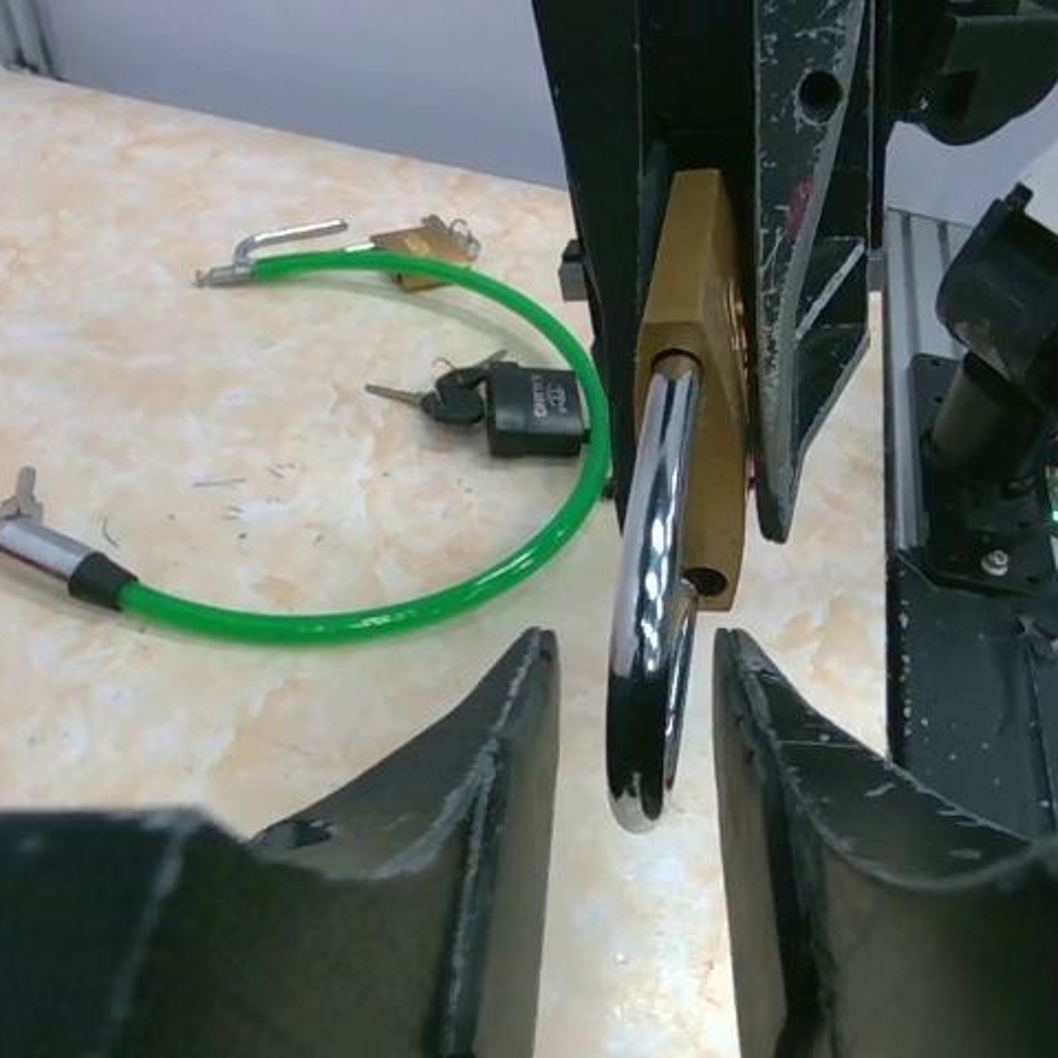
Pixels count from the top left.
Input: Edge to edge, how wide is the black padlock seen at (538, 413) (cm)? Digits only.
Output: 5.0
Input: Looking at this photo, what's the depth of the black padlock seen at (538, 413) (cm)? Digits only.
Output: 49.6
